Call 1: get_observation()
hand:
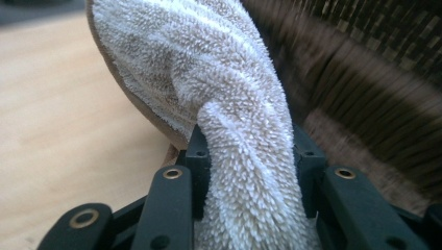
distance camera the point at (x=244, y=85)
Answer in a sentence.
Looking through the camera, the point at (x=244, y=85) is about 8.2 cm away.
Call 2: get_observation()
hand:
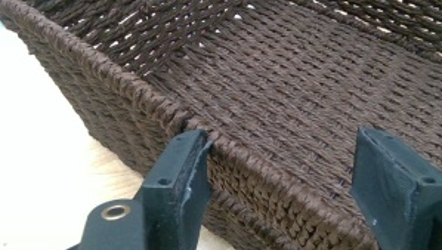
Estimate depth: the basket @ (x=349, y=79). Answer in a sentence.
From the lens, the basket @ (x=349, y=79) is about 26.3 cm away.
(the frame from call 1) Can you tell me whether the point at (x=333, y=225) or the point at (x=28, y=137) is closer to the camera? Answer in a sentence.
Between the point at (x=333, y=225) and the point at (x=28, y=137), the lens is nearest to the point at (x=333, y=225).
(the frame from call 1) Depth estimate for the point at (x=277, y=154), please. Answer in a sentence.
The range from the camera to the point at (x=277, y=154) is 7.5 cm.
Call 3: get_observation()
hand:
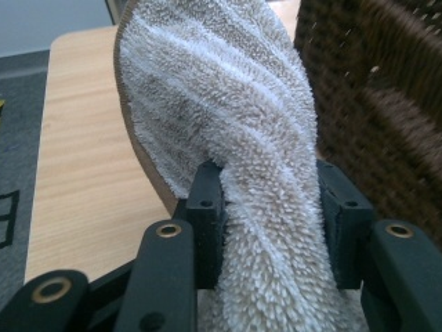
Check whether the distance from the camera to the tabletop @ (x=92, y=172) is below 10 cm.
no
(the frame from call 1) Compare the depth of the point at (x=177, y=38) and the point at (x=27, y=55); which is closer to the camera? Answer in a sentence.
Of the point at (x=177, y=38) and the point at (x=27, y=55), the one in front from the camera's view is the point at (x=177, y=38).
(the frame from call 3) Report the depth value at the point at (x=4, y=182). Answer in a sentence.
Relative to the camera, the point at (x=4, y=182) sits at a depth of 100.1 cm.
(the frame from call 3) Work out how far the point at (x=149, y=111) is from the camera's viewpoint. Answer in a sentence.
The range from the camera to the point at (x=149, y=111) is 10.6 cm.
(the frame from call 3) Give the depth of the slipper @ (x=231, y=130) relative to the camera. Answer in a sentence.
The camera sees the slipper @ (x=231, y=130) at a depth of 9.1 cm.
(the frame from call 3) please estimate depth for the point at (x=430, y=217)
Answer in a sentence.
Seen from the camera, the point at (x=430, y=217) lies at a depth of 14.6 cm.
